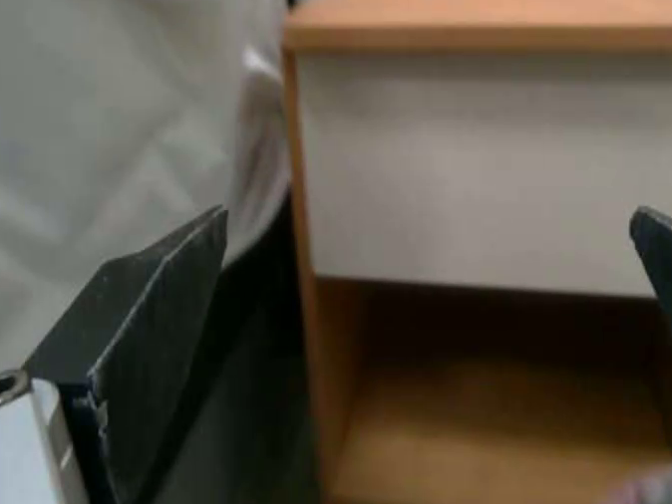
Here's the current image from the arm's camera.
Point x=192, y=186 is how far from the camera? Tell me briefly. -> That's 24.6 centimetres.
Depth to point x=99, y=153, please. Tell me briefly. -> Maybe 19.9 centimetres.
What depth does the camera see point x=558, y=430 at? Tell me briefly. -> 55.4 centimetres or so.
